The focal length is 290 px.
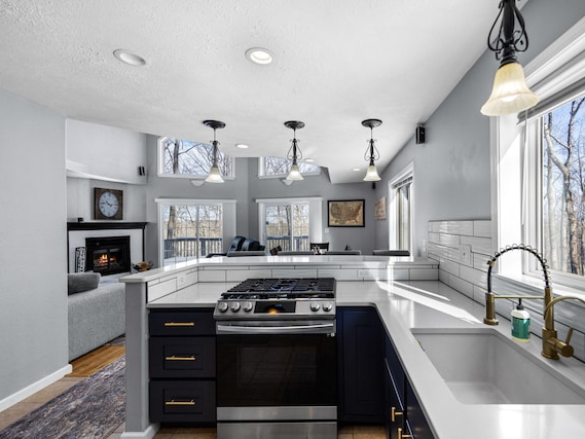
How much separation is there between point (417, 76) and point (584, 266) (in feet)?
4.48

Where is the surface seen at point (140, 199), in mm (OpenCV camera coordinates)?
(-3819, -489, 7486)

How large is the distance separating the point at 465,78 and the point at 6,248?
133 inches

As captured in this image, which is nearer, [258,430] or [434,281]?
[258,430]

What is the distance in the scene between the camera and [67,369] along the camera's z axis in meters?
2.65

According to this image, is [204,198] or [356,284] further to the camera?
[204,198]

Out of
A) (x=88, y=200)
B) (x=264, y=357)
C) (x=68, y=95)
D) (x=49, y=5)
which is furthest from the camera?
(x=88, y=200)

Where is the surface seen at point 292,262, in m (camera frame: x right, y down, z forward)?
(0.00, 0.36, 2.41)

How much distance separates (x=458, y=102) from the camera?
6.40 feet

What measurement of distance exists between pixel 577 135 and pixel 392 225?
4.14 m

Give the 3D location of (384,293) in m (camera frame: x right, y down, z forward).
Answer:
(0.62, 0.50, 1.96)

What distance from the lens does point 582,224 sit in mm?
1127

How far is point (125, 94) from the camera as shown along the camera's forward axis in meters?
2.12

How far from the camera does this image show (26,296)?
2.32 m

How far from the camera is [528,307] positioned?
3.97ft

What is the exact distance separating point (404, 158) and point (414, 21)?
8.28ft

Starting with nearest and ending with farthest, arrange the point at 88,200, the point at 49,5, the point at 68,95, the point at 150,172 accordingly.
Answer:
1. the point at 49,5
2. the point at 68,95
3. the point at 88,200
4. the point at 150,172

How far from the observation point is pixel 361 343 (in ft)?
5.76

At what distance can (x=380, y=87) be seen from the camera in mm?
2007

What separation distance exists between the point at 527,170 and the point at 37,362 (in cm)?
363

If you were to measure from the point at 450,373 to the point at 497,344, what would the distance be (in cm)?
23

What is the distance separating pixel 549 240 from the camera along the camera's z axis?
4.33ft

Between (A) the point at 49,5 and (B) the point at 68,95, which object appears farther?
(B) the point at 68,95
